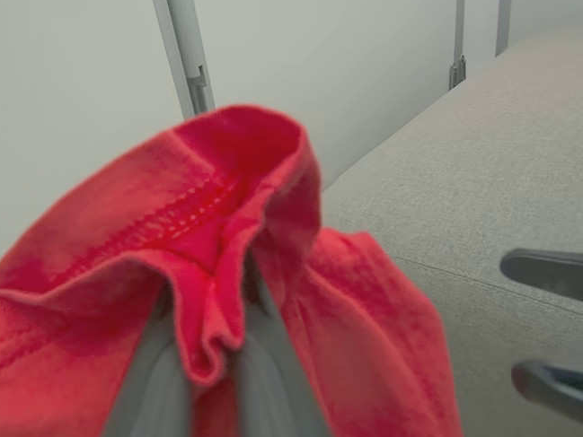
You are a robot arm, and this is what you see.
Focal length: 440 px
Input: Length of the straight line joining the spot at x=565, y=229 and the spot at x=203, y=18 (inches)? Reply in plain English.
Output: Estimated: 22.6 in.
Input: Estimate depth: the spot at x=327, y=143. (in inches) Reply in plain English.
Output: 42.3 in or so.
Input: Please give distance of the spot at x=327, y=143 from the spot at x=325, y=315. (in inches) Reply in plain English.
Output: Somewhere around 38.7 in.
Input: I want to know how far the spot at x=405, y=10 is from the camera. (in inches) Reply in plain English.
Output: Roughly 48.1 in from the viewpoint.
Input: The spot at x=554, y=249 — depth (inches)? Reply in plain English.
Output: Roughly 17.2 in from the viewpoint.
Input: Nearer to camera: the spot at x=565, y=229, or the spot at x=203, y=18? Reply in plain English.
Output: Looks like the spot at x=565, y=229.
